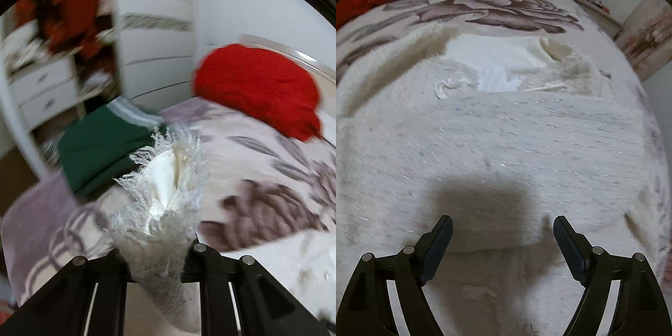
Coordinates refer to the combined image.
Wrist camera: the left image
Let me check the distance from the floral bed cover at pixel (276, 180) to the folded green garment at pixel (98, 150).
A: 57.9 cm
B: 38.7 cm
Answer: A
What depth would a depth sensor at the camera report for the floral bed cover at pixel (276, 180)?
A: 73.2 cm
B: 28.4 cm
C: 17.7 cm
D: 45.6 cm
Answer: D
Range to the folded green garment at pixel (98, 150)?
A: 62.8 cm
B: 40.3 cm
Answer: B
